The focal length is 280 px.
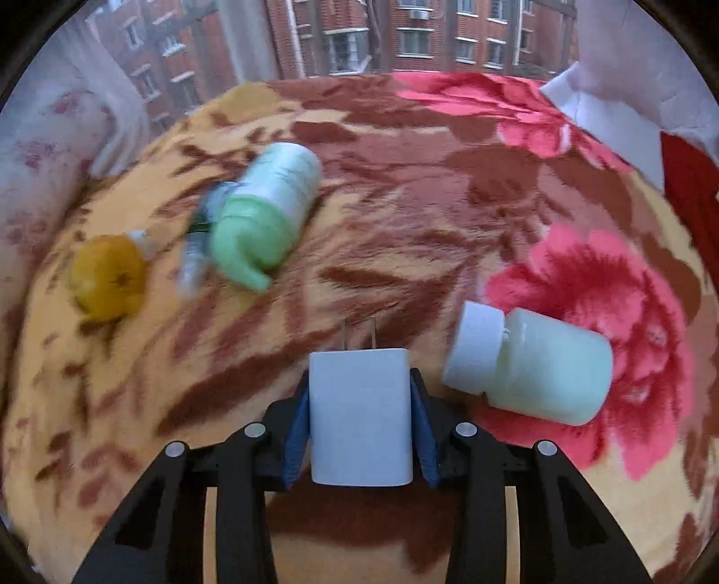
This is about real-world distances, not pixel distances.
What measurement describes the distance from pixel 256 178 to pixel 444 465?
15.5 cm

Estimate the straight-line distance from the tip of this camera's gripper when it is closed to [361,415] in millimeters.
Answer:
35

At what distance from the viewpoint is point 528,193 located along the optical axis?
0.545 ft

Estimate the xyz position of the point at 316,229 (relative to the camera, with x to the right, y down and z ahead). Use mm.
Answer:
(-28, -49, 161)

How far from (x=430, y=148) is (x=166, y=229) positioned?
9.01 inches

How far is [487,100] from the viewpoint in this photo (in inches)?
9.06

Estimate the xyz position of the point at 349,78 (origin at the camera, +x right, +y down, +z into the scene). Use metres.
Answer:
(-0.017, -0.313, 0.275)

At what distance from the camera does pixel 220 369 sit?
123 mm

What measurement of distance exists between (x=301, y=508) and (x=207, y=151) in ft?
1.06

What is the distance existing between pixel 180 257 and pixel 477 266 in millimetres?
189

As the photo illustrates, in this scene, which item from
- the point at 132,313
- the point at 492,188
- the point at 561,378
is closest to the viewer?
the point at 561,378

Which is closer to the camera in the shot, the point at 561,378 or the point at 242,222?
the point at 561,378

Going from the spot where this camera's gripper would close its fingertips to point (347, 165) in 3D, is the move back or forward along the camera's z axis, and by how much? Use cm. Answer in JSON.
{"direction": "forward", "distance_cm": 6.4}

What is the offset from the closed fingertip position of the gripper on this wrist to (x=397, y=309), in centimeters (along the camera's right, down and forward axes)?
(1.6, -3.7, 0.2)

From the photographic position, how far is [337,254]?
14.9 centimetres

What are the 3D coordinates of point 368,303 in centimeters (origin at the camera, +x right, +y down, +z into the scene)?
(0.3, -0.4, 13.3)

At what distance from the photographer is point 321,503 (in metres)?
0.10

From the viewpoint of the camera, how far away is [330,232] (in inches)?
6.26

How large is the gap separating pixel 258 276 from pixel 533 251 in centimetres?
15.5

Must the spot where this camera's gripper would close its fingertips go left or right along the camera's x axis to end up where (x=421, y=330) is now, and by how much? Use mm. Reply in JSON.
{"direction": "right", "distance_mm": 26}

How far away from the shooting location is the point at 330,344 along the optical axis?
0.412ft

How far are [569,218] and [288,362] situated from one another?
0.21m

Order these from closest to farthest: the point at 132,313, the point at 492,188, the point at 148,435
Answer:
the point at 148,435 → the point at 132,313 → the point at 492,188

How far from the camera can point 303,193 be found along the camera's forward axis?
0.14 m

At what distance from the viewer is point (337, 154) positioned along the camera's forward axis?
201mm

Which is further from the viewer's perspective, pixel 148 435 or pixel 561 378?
pixel 148 435

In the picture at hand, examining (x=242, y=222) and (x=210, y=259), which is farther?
(x=210, y=259)
